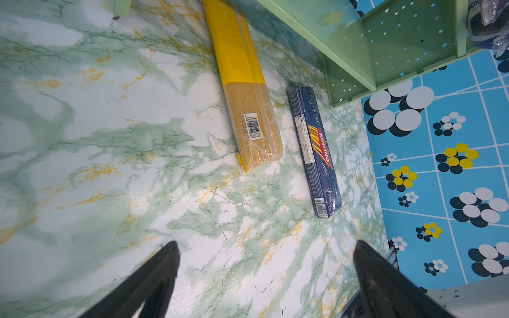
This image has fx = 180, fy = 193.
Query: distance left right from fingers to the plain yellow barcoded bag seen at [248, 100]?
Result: left: 2.3 centimetres
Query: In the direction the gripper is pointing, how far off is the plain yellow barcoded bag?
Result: 21.1 centimetres
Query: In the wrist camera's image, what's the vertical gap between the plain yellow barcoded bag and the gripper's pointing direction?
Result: up: 2.7 centimetres
